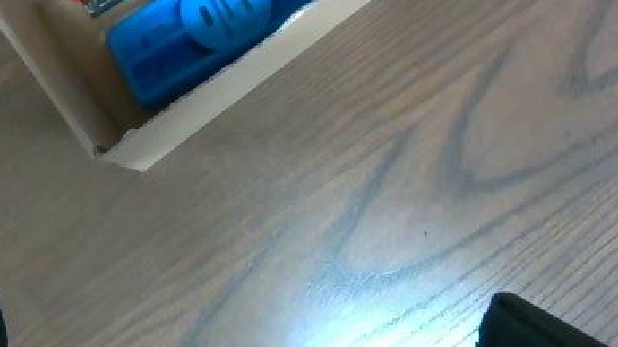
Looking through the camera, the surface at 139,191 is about 31.0 centimeters away.
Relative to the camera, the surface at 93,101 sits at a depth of 29.0 centimeters.
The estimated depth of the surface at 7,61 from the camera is 30.8 centimeters.
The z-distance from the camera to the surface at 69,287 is 30.3 centimeters.
